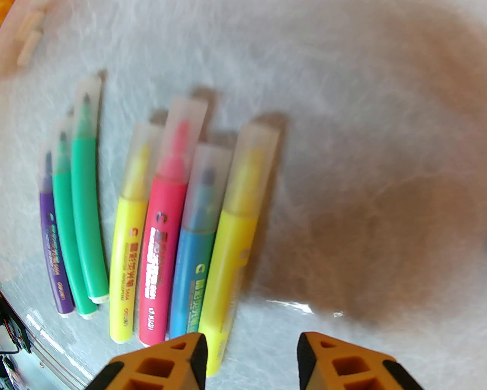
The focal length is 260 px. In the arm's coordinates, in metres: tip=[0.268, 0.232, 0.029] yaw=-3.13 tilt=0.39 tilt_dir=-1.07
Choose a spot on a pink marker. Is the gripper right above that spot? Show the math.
Pink marker: pixel (161, 237)
Where the gripper would land: (260, 305)
Offset right in the picture: about -0.043 m
Offset up in the picture: about 0.033 m
Picture right, in the arm's axes = (cos(yaw), sin(yaw)) = (cos(-3.13), sin(-3.13)) = (-1.000, -0.012)
Picture up, in the arm's axes = (-sin(yaw), cos(yaw)) = (0.012, -1.000)
Move = offset right * picture right + offset up * picture up = -0.043 * (-1.000, -0.012) + 0.033 * (0.012, -1.000) = (0.043, -0.032) m
Target = tip + move = (0.268, 0.232) + (0.043, -0.032) = (0.311, 0.200) m
Distance to move = sqrt(0.043^2 + (-0.032)^2) = 0.054 m
Lined up (within 0.02 m)? 0.054 >= 0.02, so no
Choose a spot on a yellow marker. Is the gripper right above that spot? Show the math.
Yellow marker: pixel (127, 248)
Where the gripper would land: (260, 305)
Offset right in the picture: about -0.065 m
Offset up in the picture: about 0.026 m
Picture right, in the arm's axes = (cos(yaw), sin(yaw)) = (cos(-3.13), sin(-3.13)) = (-1.000, -0.012)
Picture up, in the arm's axes = (-sin(yaw), cos(yaw)) = (0.012, -1.000)
Move = offset right * picture right + offset up * picture up = -0.065 * (-1.000, -0.012) + 0.026 * (0.012, -1.000) = (0.065, -0.025) m
Target = tip + move = (0.268, 0.232) + (0.065, -0.025) = (0.333, 0.207) m
Distance to move = sqrt(0.065^2 + (-0.025)^2) = 0.070 m
Lined up (within 0.02 m)? 0.070 >= 0.02, so no
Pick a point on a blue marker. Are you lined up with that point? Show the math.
Blue marker: pixel (190, 274)
Where the gripper would land: (260, 305)
Offset right in the picture: about -0.030 m
Offset up in the picture: about 0.017 m
Picture right, in the arm's axes = (cos(yaw), sin(yaw)) = (cos(-3.13), sin(-3.13)) = (-1.000, -0.012)
Picture up, in the arm's axes = (-sin(yaw), cos(yaw)) = (0.012, -1.000)
Move = offset right * picture right + offset up * picture up = -0.030 * (-1.000, -0.012) + 0.017 * (0.012, -1.000) = (0.030, -0.017) m
Target = tip + move = (0.268, 0.232) + (0.030, -0.017) = (0.298, 0.215) m
Distance to move = sqrt(0.030^2 + (-0.017)^2) = 0.034 m
Lined up (within 0.02 m)? 0.034 >= 0.02, so no
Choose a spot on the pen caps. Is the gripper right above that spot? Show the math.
Pen caps: pixel (183, 126)
Where the gripper would land: (260, 305)
Offset right in the picture: about -0.034 m
Offset up in the picture: about 0.082 m
Picture right, in the arm's axes = (cos(yaw), sin(yaw)) = (cos(-3.13), sin(-3.13)) = (-1.000, -0.012)
Picture up, in the arm's axes = (-sin(yaw), cos(yaw)) = (0.012, -1.000)
Move = offset right * picture right + offset up * picture up = -0.034 * (-1.000, -0.012) + 0.082 * (0.012, -1.000) = (0.035, -0.082) m
Target = tip + move = (0.268, 0.232) + (0.035, -0.082) = (0.303, 0.150) m
Distance to move = sqrt(0.035^2 + (-0.082)^2) = 0.089 m
Lined up (within 0.02 m)? 0.089 >= 0.02, so no
